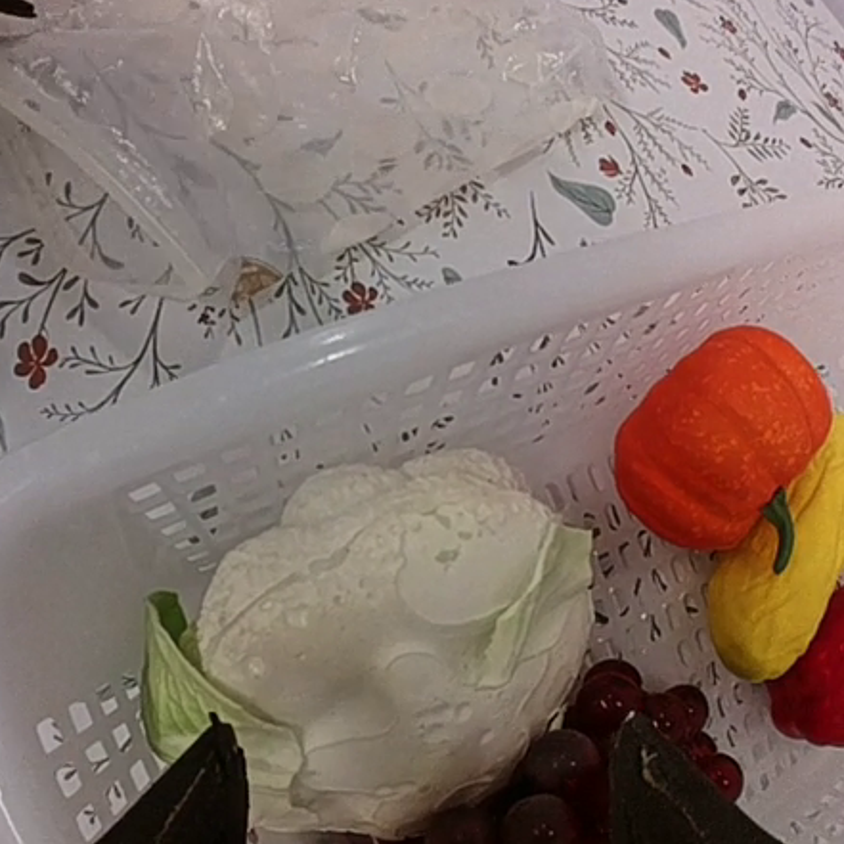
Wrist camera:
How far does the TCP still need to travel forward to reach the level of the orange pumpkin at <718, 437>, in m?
0.092 metres
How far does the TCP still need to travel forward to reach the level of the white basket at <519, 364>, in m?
0.076 metres
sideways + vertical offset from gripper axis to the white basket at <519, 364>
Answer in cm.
right by 2.2 centimetres / up by 3.6 centimetres
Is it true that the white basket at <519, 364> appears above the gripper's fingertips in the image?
yes
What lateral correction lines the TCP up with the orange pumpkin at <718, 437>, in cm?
right by 8.5 centimetres
